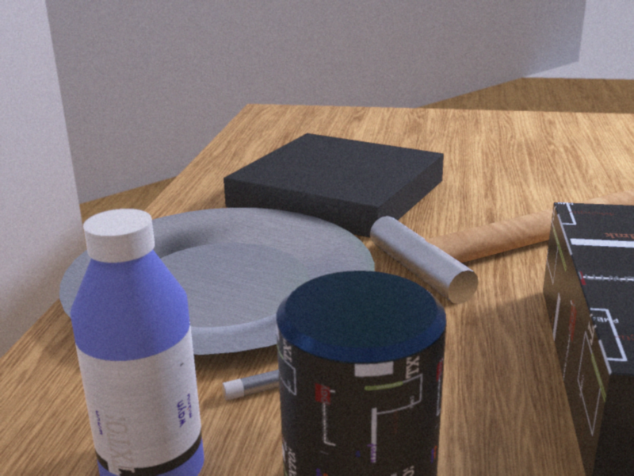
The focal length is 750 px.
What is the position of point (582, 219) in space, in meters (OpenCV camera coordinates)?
(0.176, -0.012, 0.498)

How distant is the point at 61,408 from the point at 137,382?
0.124 meters

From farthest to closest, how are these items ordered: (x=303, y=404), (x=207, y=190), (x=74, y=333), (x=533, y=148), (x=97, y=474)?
(x=533, y=148) > (x=207, y=190) > (x=97, y=474) > (x=74, y=333) > (x=303, y=404)

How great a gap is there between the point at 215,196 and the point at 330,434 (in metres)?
0.459

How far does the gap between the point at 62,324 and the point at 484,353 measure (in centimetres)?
29.1

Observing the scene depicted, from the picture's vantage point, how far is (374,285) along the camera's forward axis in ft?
1.123

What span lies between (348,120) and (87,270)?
0.669 meters

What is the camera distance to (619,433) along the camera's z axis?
355 mm

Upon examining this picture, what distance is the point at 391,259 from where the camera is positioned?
1.997 ft

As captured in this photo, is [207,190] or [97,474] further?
[207,190]

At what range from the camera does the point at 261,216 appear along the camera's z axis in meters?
0.660

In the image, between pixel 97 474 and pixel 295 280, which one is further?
pixel 295 280

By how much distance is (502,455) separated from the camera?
39.8 cm

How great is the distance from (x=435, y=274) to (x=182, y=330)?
244mm

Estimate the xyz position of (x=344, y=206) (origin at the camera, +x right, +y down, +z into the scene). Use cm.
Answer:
(2.4, -2.7, 64.7)

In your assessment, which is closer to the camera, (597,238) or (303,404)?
(303,404)

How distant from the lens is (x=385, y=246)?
0.602 meters

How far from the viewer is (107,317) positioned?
333 mm

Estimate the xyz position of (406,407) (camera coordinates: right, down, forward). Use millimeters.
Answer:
(37, 69, 308)

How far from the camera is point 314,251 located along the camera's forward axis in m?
0.605

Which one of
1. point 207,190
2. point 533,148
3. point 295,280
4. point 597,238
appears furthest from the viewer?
point 533,148

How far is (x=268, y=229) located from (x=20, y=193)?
52.8cm

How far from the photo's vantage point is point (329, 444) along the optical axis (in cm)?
31.5
